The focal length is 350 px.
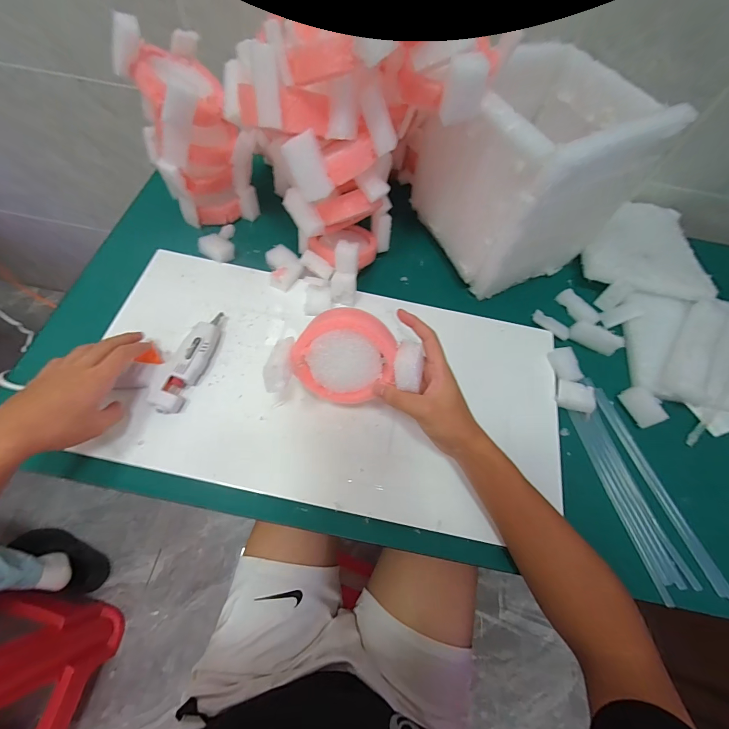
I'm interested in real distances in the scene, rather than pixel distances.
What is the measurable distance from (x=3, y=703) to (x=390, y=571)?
0.834m

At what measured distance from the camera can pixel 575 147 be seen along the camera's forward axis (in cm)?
34.8

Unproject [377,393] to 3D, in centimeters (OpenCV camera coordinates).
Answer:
(1.4, 3.0, 36.5)

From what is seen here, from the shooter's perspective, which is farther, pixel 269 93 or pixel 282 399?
pixel 282 399

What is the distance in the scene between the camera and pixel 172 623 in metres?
0.959

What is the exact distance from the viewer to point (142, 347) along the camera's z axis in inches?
16.45

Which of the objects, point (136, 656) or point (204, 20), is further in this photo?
point (136, 656)

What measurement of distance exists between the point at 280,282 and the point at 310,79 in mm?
238

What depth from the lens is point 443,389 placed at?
35.9 centimetres

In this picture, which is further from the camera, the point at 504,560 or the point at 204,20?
the point at 204,20

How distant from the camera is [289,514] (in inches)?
15.37

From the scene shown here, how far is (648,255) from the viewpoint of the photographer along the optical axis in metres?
0.596

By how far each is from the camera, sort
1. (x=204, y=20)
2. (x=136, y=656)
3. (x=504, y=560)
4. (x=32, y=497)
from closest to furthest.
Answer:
(x=504, y=560) < (x=204, y=20) < (x=136, y=656) < (x=32, y=497)

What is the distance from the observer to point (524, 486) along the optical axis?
35.0 centimetres

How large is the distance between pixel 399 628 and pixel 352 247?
19.41 inches

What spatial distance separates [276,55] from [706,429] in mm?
683

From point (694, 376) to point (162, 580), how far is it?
4.233ft

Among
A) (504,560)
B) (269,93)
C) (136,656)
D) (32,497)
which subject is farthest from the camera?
(32,497)

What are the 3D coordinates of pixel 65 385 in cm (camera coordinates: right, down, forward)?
(-28.6, 2.0, 33.7)

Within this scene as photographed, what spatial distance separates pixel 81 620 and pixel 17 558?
214mm

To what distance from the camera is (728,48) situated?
47.0cm

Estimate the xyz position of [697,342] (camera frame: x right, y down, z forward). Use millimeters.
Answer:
(472, -32, 500)

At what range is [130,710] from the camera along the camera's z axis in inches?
34.82
